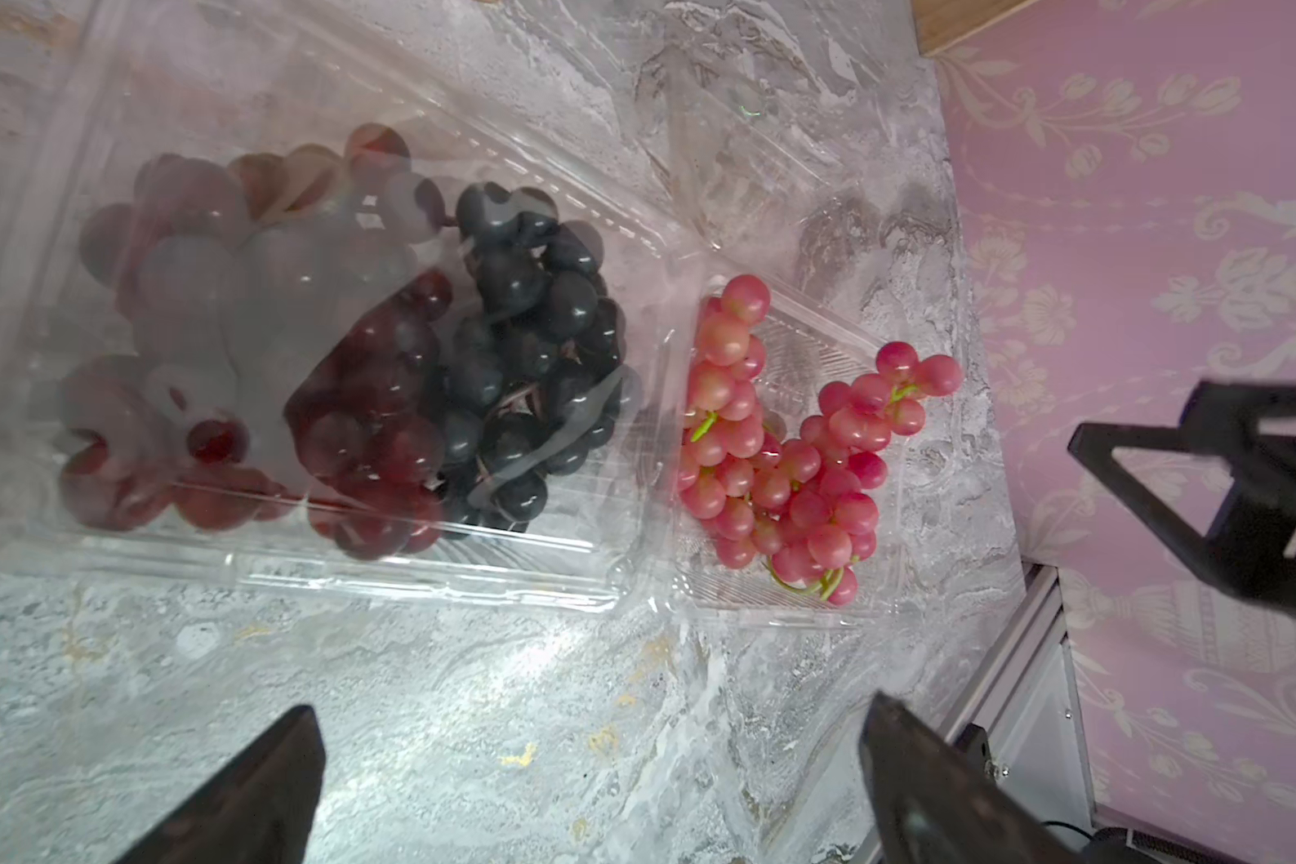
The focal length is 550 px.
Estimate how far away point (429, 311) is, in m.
0.150
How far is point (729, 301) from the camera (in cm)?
21.4
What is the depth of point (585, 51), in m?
0.252
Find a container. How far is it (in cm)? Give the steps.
Pixel: (222, 67)
Opposite edges: (301, 588), (372, 33)
Size in the image = √((372 - 301)² + (588 - 33)²) = 560 px
Actual size ≈ 18.5 cm
Depth = focal length · actual size / size in the image = 550 · 18.5 / 560 = 18.2 cm
